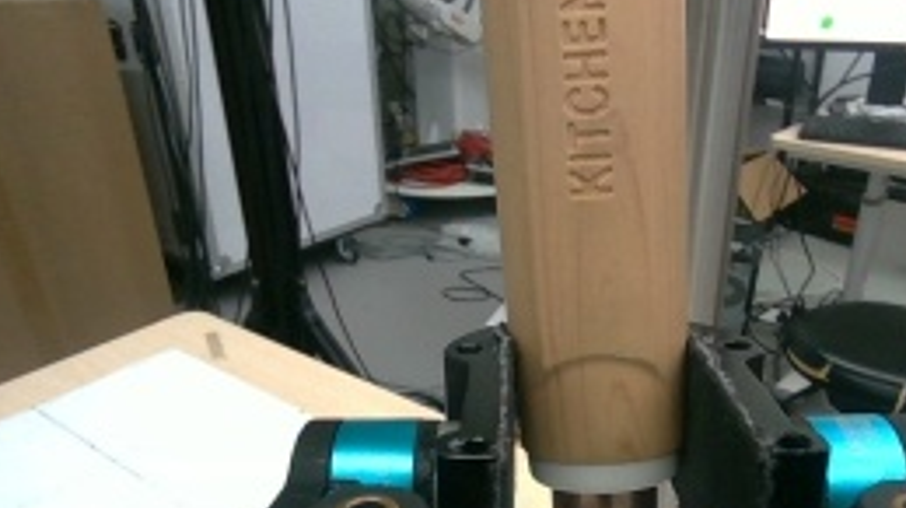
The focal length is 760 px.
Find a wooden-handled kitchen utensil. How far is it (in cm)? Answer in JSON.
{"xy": [582, 208], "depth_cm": 9.7}
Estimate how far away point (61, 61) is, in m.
1.651
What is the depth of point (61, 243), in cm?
173.1
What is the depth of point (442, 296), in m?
2.337
